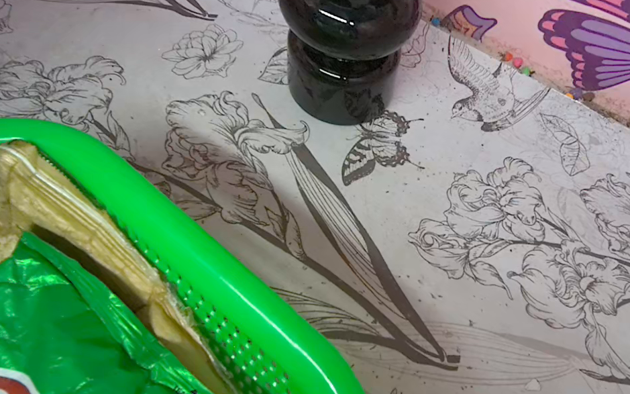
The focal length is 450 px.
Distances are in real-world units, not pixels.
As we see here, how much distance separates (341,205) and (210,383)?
6.18 inches

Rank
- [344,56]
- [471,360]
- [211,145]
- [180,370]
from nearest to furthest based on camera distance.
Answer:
[180,370] → [471,360] → [344,56] → [211,145]

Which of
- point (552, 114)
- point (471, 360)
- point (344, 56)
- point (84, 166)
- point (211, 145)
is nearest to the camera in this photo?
point (84, 166)

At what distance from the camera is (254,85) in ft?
1.285

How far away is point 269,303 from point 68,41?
0.312m

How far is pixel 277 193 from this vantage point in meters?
0.342

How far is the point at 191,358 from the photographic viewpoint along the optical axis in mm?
219

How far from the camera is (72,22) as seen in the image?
415 millimetres

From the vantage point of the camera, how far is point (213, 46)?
41.1 centimetres

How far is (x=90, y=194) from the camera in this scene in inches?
9.22

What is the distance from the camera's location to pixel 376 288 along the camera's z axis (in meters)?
0.308

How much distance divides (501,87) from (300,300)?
26.7cm

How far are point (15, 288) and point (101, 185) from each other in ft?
0.170

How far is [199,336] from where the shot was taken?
224mm

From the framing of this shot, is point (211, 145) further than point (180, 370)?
Yes

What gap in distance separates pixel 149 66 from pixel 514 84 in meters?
0.325

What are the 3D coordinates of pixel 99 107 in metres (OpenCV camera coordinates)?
(-0.157, -0.064, 0.373)

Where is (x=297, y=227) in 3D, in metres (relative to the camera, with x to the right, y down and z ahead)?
(-0.010, 0.020, 0.329)

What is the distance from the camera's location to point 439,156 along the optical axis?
363 millimetres

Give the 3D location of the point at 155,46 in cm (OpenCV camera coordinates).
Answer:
(-13.0, -11.9, 40.7)

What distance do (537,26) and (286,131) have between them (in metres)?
0.271

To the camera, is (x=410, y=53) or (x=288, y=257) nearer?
(x=288, y=257)
